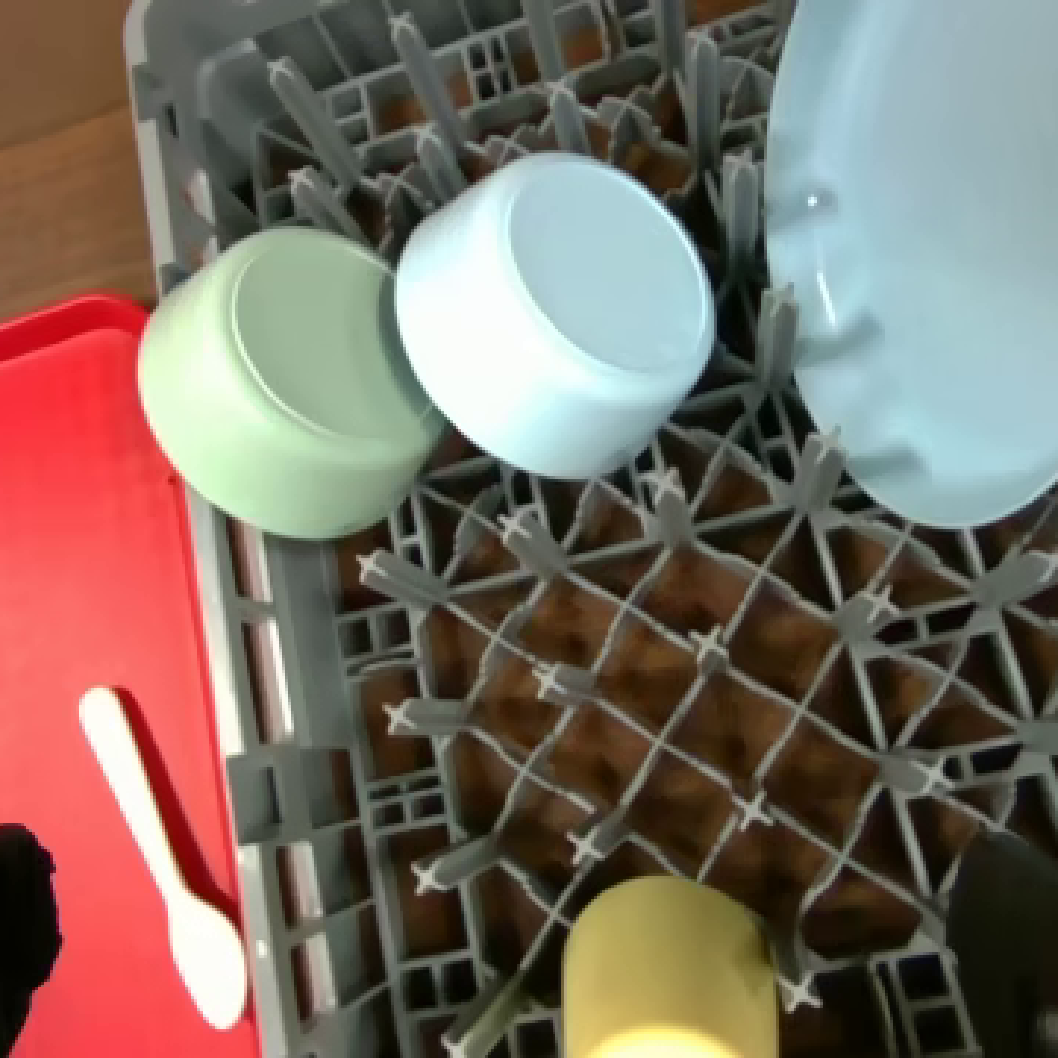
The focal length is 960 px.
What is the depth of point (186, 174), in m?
0.396
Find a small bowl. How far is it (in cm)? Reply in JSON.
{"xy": [556, 318], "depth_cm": 30.5}
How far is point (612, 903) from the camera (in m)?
0.315
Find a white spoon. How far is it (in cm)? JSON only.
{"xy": [204, 938], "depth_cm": 39.9}
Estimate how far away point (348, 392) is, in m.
0.334
